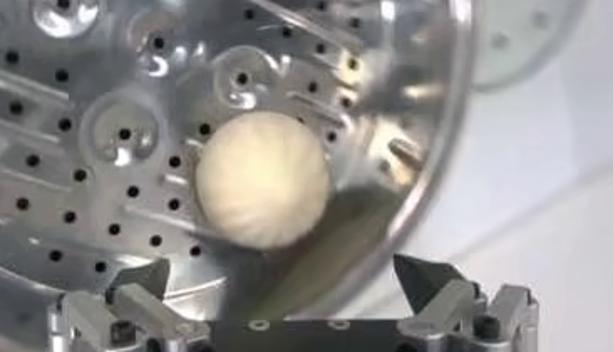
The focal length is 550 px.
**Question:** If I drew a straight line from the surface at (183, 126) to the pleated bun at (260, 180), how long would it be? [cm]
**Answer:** 5.7 centimeters

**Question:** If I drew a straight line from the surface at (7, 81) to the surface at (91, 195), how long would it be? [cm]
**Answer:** 7.2 centimeters

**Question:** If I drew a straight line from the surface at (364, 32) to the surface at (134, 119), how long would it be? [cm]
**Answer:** 13.9 centimeters

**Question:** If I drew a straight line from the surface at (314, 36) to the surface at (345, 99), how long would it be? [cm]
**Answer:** 4.1 centimeters

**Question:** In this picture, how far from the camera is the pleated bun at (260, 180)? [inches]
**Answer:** 10.9 inches

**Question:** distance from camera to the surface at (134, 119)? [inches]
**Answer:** 11.3 inches

